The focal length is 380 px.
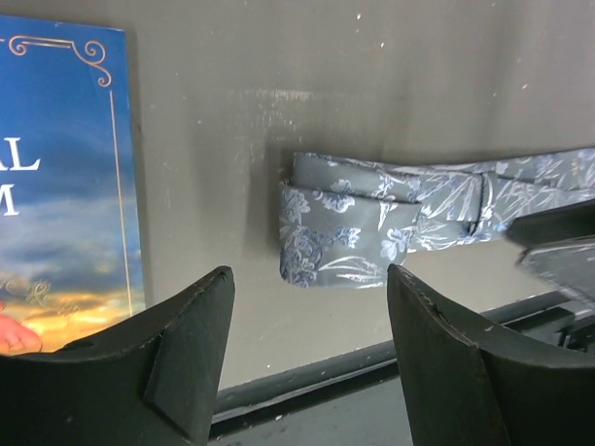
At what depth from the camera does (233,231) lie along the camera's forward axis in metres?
0.22

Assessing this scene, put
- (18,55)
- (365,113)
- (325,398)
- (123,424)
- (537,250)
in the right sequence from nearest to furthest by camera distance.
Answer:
1. (123,424)
2. (18,55)
3. (537,250)
4. (365,113)
5. (325,398)

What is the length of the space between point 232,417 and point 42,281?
0.527ft

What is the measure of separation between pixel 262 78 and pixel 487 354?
0.560 ft

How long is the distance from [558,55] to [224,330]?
31.0 cm

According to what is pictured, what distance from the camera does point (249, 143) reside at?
20.3 centimetres

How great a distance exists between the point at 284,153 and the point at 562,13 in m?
0.23

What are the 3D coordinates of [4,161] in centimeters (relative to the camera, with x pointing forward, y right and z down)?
(15.4, -11.8, -2.5)

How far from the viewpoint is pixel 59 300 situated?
0.590 feet

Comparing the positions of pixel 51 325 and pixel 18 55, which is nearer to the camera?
pixel 18 55

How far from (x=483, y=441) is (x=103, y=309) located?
179 mm

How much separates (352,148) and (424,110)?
0.187 feet

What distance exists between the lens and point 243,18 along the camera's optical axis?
0.18m

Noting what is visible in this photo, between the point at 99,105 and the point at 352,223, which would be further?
the point at 352,223

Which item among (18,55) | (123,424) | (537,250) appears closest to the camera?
(123,424)

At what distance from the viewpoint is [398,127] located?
23.9 cm

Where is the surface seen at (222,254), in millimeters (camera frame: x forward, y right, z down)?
(218, -43, 18)

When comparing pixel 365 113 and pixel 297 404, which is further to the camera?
pixel 297 404

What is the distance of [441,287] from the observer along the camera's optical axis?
30.8 centimetres

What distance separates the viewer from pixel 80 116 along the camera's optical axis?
0.16 meters

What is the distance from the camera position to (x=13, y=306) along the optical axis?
0.17 meters

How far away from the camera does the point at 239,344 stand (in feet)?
0.80

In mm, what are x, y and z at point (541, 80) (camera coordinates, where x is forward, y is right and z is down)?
(278, 182, -107)
